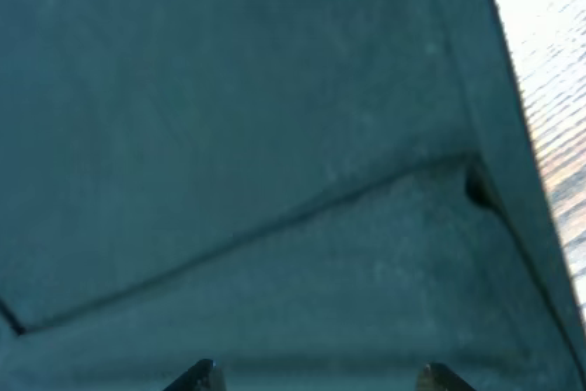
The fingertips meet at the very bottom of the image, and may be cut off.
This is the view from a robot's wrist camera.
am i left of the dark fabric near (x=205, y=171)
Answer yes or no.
no
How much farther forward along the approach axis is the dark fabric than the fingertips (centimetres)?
15.7 cm more.
